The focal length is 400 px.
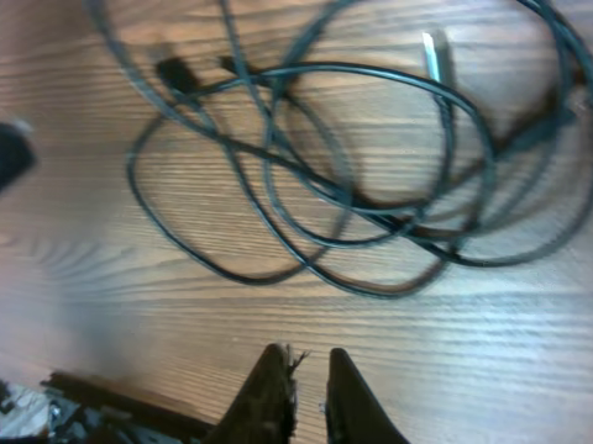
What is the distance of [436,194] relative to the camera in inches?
8.31

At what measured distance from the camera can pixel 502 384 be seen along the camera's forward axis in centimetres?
24.2

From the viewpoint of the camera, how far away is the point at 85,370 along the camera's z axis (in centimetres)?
50.1

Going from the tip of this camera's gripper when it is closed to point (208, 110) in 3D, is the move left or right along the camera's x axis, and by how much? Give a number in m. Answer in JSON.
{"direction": "left", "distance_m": 0.060}

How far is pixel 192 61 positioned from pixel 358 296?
18.3 cm

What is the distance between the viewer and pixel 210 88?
24.7 centimetres

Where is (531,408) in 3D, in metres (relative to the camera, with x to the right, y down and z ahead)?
(0.146, 0.116, 0.240)

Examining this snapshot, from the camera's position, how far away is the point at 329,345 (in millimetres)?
296

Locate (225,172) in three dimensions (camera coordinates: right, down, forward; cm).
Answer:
(-4.7, -3.4, 27.2)

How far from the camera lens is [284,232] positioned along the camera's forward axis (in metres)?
0.271

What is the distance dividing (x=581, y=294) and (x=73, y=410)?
1.761 feet

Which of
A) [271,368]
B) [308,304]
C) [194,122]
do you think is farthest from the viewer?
[308,304]

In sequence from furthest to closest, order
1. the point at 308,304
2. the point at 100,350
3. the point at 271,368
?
the point at 100,350 > the point at 308,304 > the point at 271,368

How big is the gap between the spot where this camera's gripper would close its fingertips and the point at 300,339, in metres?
0.219

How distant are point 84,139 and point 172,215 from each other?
0.094 meters

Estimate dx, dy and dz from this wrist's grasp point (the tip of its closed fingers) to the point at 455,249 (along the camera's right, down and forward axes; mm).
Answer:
(85, -19, 126)

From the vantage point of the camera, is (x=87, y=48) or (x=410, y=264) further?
(x=87, y=48)

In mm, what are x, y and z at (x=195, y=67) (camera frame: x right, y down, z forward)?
(-61, -95, 248)

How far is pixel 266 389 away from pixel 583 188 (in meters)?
0.183

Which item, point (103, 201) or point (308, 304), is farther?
point (103, 201)

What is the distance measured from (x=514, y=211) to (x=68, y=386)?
55.5 cm

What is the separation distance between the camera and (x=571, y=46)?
159 millimetres

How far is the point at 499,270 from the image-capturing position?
214 millimetres

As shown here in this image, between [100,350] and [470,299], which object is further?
[100,350]

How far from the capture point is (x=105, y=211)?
35.0 cm

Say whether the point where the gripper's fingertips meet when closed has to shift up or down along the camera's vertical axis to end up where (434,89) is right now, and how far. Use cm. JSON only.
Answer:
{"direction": "up", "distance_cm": 9.7}

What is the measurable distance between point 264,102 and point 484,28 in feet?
0.400
